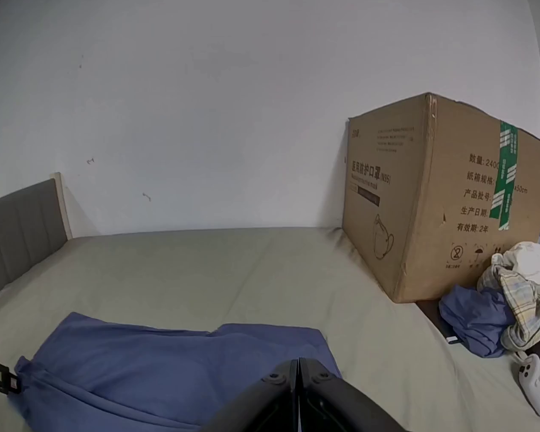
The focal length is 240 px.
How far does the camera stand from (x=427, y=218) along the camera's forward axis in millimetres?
452

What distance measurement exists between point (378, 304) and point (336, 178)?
0.664 metres

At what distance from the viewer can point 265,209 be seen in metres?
1.103

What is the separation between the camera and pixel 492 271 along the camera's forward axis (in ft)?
1.292

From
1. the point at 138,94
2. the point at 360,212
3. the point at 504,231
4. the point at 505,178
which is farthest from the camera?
the point at 138,94

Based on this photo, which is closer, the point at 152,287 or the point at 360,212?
the point at 152,287

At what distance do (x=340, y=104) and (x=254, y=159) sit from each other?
1.445 feet

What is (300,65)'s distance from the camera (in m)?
0.924

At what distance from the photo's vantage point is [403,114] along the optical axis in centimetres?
49.8

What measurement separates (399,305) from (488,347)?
243mm

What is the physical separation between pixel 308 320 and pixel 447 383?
309mm

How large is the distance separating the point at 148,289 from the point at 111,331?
182mm

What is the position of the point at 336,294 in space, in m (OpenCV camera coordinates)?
(0.163, 0.194, 0.560)

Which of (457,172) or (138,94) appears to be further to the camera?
(138,94)

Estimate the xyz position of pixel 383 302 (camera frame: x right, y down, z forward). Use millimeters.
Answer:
(275, 206, 517)

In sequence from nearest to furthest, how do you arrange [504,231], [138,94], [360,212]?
[504,231], [360,212], [138,94]

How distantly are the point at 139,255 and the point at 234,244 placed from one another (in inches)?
14.57

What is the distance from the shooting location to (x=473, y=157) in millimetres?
403

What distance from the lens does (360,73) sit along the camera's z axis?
918mm

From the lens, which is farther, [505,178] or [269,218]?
[269,218]

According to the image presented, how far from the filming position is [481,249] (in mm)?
457

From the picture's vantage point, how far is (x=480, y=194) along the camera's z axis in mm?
422

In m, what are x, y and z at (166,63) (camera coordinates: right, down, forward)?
(-0.487, -0.706, 0.928)
